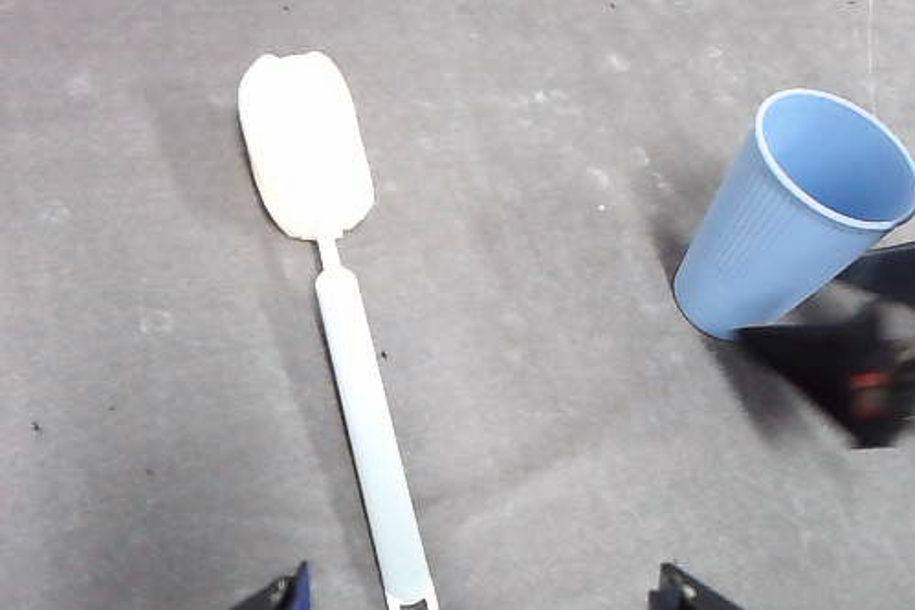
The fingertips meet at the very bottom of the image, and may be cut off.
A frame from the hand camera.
Is the target, the cup brush, left or right of where the fingers are?
left
Along the line the hand is pointing, how far ahead of the fingertips does the cup brush lie?
218 mm
